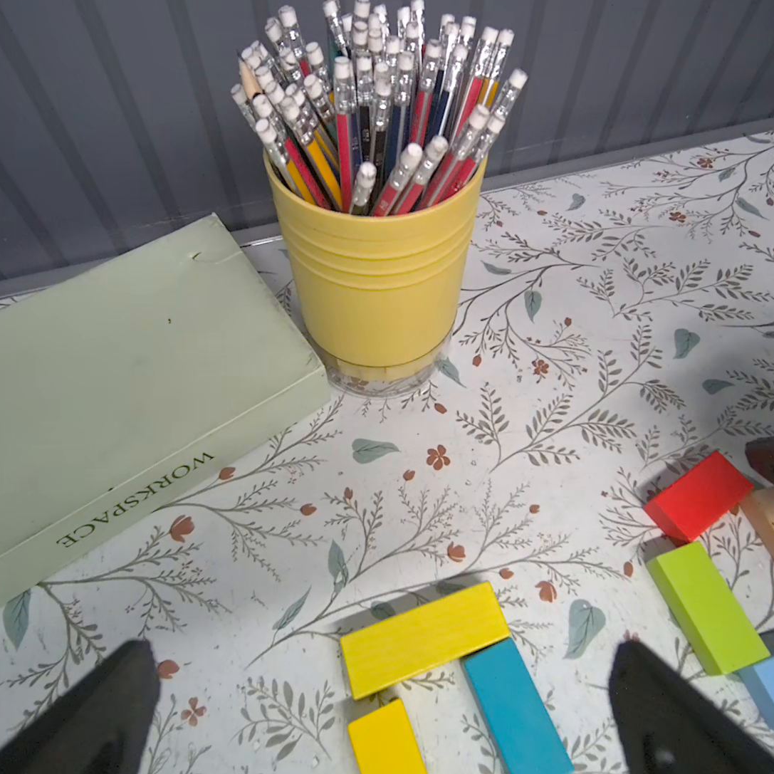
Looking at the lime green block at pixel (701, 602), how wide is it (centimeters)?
Approx. 3.3cm
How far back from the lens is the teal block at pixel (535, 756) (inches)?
Approx. 9.1in
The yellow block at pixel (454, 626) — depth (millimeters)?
Approx. 262mm
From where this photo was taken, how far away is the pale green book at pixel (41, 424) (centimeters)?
Approx. 29.9cm
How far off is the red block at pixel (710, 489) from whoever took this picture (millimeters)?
Approx. 298mm
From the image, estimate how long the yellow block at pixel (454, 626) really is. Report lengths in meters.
Approx. 0.088m
